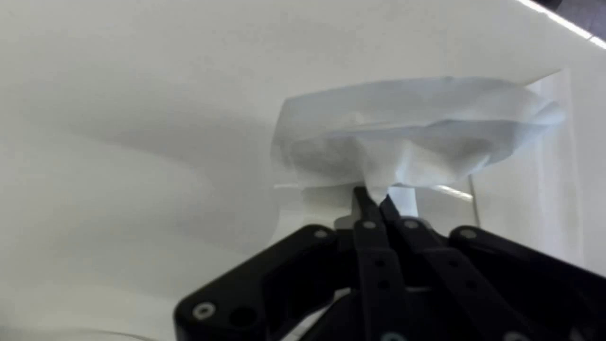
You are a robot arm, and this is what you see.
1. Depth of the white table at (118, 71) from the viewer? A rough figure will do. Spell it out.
Eighteen centimetres.
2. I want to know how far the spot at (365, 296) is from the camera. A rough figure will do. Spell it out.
Eight centimetres.
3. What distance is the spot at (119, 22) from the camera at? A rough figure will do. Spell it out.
Seventeen centimetres.
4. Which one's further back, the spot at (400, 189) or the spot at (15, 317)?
The spot at (15, 317).
